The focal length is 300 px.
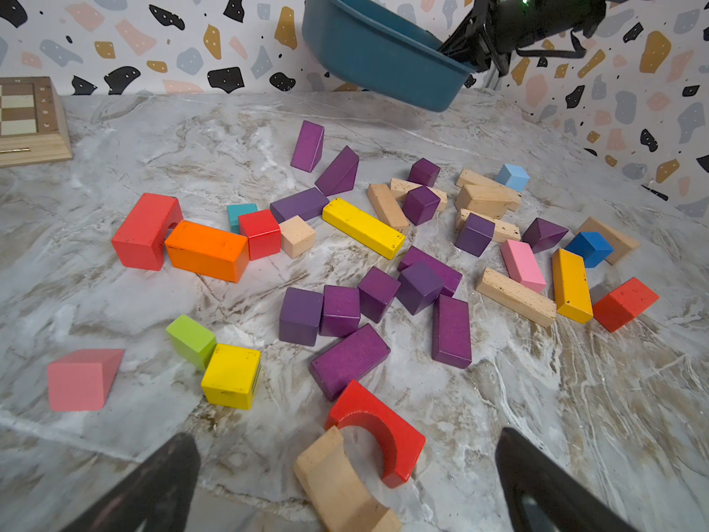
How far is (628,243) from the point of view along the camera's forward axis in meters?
0.38

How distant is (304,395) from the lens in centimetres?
20.7

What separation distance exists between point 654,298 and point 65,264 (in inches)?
21.45

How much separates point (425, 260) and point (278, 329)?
0.510ft

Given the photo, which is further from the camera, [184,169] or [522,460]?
[184,169]

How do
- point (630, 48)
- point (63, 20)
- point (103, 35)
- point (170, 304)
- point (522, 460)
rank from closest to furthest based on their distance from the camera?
point (522, 460) < point (170, 304) < point (63, 20) < point (103, 35) < point (630, 48)

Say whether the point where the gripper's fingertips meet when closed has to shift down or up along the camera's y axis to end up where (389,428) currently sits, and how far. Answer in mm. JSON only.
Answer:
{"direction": "down", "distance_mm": 39}

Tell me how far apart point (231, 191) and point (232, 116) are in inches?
6.32

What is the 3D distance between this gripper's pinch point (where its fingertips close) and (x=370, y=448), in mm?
119

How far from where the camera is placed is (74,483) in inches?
6.01

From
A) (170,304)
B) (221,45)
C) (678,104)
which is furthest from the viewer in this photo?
(678,104)

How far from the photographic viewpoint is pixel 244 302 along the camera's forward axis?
242 millimetres

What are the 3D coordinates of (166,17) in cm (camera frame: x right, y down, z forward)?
(-26.4, -32.6, 42.1)

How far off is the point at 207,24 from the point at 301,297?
463 millimetres

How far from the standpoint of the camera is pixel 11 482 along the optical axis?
5.80 inches

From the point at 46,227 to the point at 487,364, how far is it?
15.33 inches

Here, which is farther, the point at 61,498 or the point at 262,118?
the point at 262,118

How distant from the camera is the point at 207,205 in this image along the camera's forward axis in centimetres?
30.2

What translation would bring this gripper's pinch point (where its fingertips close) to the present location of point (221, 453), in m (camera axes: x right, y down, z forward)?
(-0.079, 0.053, 0.082)

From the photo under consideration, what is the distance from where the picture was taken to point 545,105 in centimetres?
72.4

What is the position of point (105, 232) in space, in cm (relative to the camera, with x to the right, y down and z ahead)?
(-21.6, -2.7, 25.5)

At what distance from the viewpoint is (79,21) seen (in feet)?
1.25

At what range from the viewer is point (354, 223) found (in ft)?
1.02

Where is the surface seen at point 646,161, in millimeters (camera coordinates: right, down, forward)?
(560, -187, 592)

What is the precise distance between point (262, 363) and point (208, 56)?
0.49 m

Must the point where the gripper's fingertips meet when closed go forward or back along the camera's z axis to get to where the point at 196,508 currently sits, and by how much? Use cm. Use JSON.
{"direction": "forward", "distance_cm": 6.4}

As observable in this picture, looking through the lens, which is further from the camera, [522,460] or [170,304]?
[170,304]
